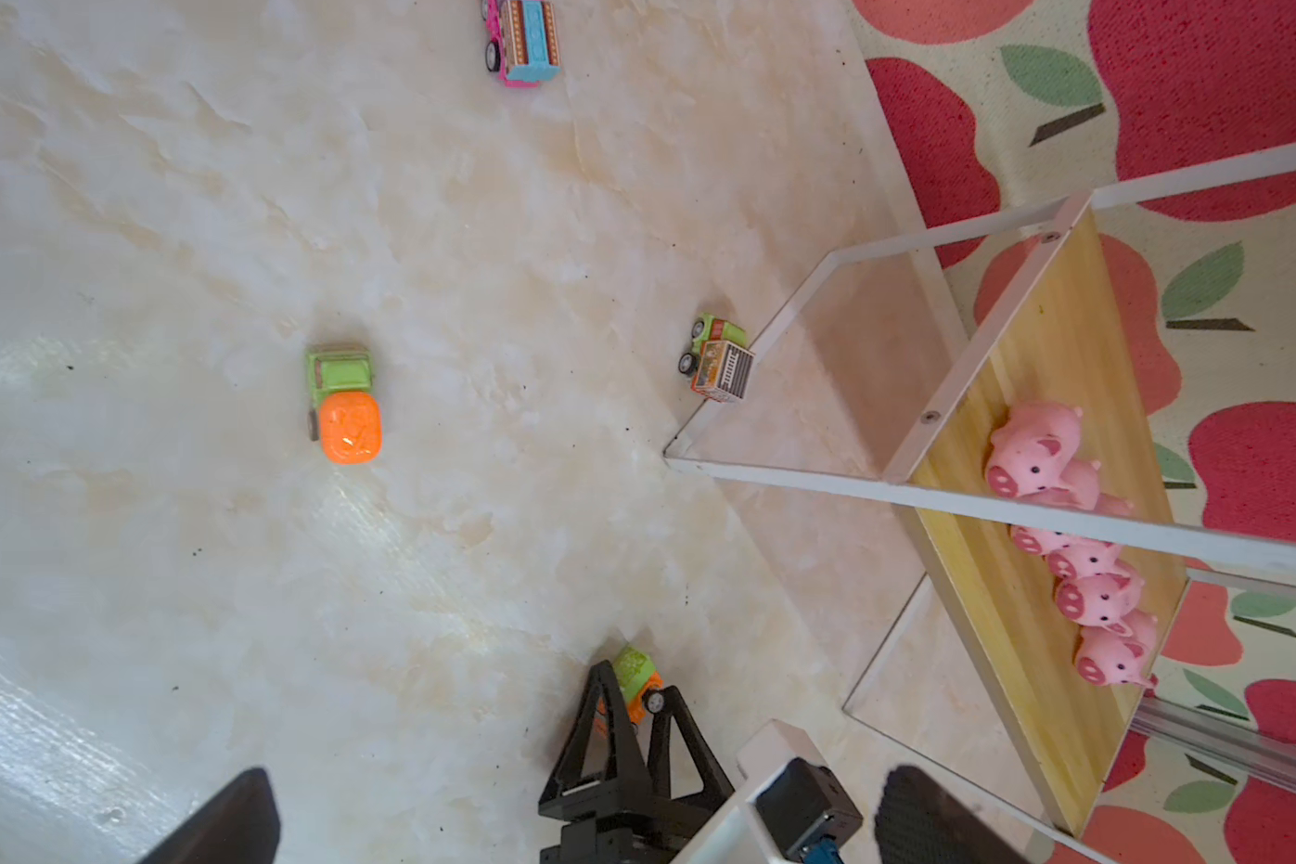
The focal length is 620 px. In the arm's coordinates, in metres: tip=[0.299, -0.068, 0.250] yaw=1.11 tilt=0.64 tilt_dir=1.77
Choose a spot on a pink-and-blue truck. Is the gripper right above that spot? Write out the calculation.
Pink-and-blue truck: pixel (516, 11)
Going straight down, the gripper lands at: (320, 511)
Offset right in the image ≈ 0.091 m
Offset up in the image ≈ 0.222 m
Image right, in the arm's axes = (cos(yaw), sin(yaw)) = (cos(1.11), sin(1.11)) = (0.445, 0.896)
Image up, in the arm's axes = (-sin(yaw), cos(yaw)) = (-0.896, 0.445)
Move = offset right × image right + offset up × image up = 0.091 × (0.445, 0.896) + 0.222 × (-0.896, 0.445) = (-0.158, 0.180) m
New position = tip + move = (0.299, -0.068) + (-0.158, 0.180) = (0.141, 0.112) m
Length of the move = √((-0.158)² + 0.180²) = 0.240 m
Lined up (within 0.02 m)? 0.240 ≥ 0.02, so no
